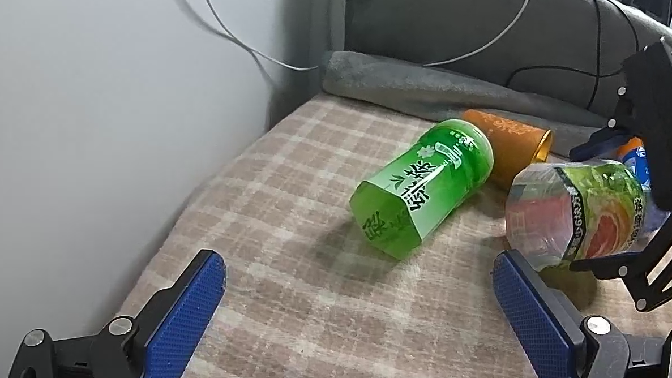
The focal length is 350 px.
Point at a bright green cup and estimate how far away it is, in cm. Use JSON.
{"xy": [423, 193], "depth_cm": 22.4}
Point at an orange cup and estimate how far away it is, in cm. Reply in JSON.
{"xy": [508, 147], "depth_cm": 28.5}
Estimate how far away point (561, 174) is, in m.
0.207
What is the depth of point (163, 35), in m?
0.235
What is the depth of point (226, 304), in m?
0.197
